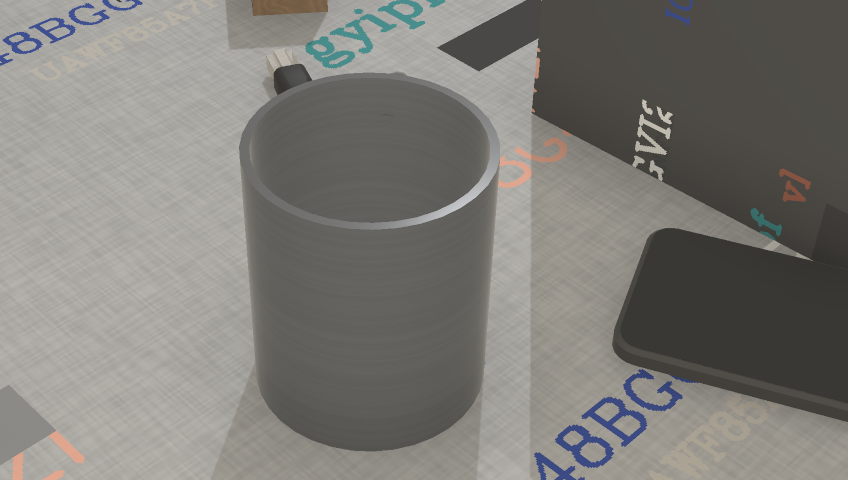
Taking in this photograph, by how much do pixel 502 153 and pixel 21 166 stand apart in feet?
0.633

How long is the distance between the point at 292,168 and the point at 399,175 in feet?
0.123

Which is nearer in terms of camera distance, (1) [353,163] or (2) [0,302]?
(1) [353,163]

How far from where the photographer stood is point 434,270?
40.3 cm

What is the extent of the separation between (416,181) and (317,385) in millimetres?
79

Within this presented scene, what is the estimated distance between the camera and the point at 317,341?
1.374ft

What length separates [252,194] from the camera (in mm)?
402

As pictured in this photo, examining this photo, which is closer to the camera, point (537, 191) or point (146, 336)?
point (146, 336)

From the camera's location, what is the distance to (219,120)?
0.582m

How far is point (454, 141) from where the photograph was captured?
44.5 centimetres

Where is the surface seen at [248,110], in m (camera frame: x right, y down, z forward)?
(-0.074, -0.055, 0.588)

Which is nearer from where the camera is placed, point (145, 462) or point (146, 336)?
point (145, 462)

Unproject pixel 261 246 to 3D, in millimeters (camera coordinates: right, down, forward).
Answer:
(-48, 2, 411)

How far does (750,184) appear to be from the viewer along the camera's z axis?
0.525m

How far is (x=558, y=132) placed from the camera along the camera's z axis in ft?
1.906

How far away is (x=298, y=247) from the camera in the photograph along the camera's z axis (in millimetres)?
397

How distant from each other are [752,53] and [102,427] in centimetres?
25.9
